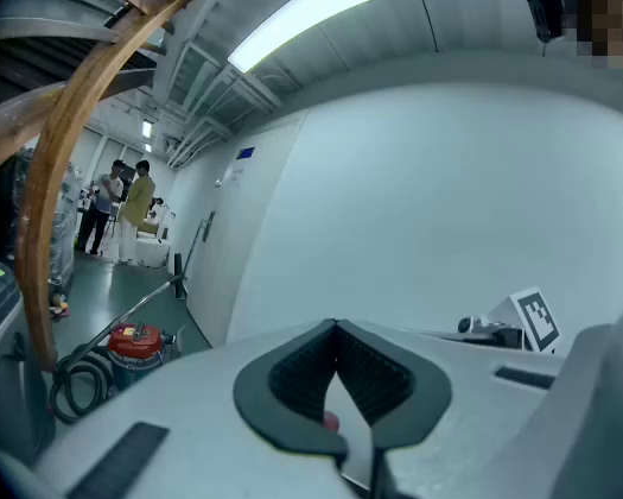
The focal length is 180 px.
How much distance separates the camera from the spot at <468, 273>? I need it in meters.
0.472

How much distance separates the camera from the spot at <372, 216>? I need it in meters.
0.735

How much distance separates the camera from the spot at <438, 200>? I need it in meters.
0.569

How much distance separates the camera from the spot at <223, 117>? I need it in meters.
2.102

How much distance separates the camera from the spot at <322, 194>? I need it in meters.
0.938

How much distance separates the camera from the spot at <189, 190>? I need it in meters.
3.144

